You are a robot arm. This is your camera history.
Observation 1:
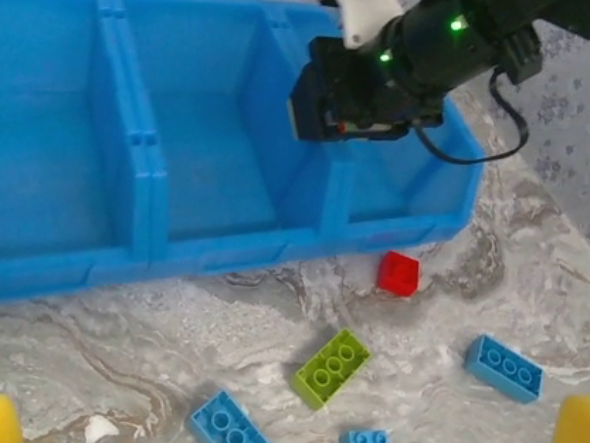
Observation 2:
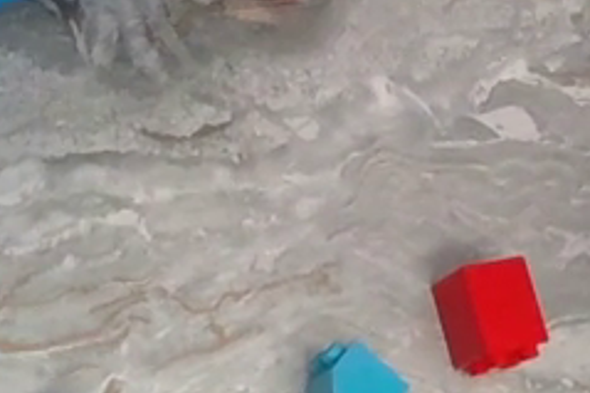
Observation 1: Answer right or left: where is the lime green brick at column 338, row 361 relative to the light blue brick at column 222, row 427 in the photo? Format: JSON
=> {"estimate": "right"}
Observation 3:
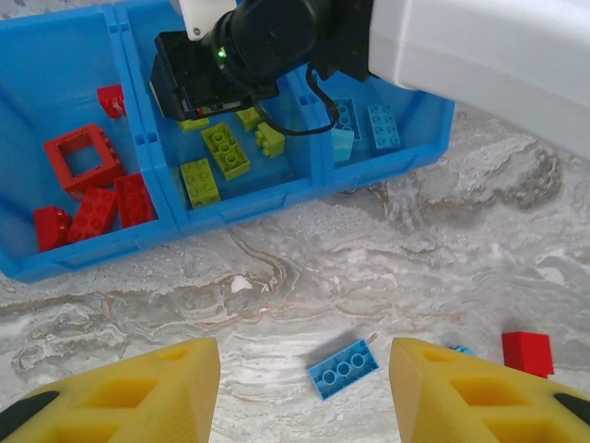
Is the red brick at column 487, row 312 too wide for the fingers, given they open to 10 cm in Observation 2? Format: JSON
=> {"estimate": false}
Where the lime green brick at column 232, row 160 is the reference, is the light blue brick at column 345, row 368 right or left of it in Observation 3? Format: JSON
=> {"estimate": "right"}
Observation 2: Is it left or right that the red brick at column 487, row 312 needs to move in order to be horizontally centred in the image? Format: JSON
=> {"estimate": "left"}
